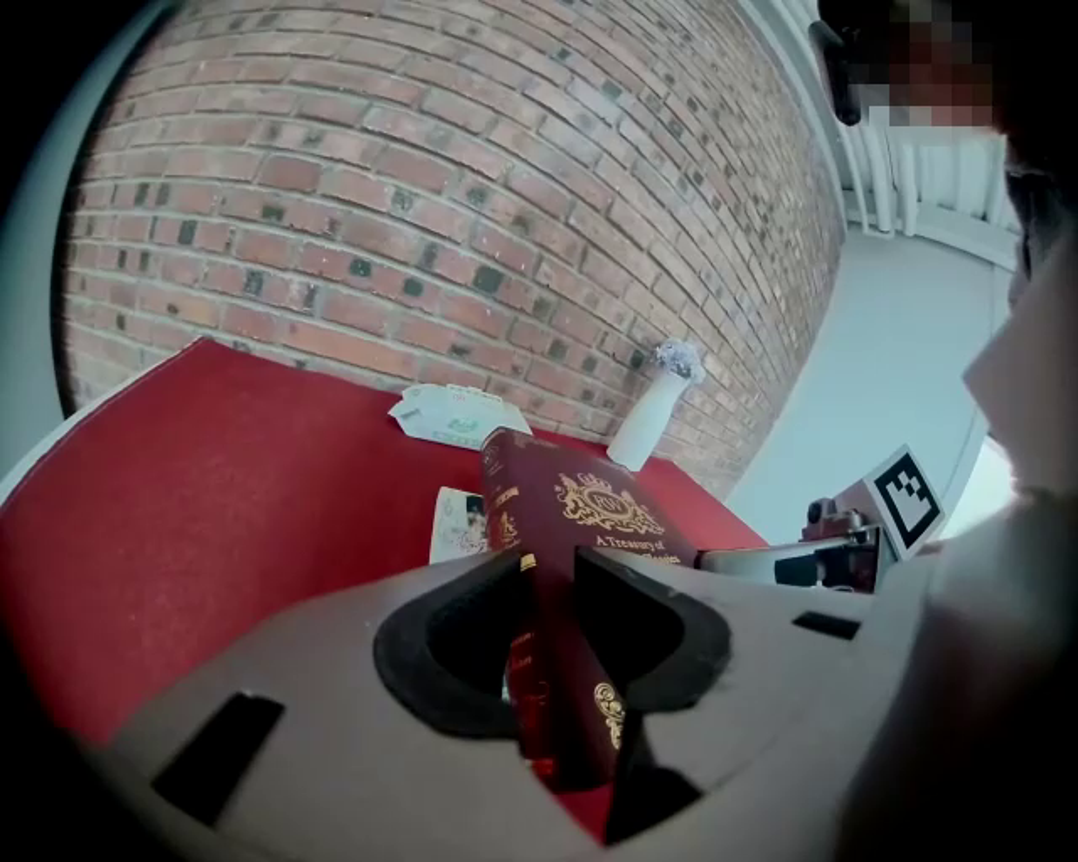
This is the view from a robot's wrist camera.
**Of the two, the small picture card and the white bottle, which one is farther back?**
the white bottle

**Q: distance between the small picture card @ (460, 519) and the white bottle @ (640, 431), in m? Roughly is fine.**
0.44m

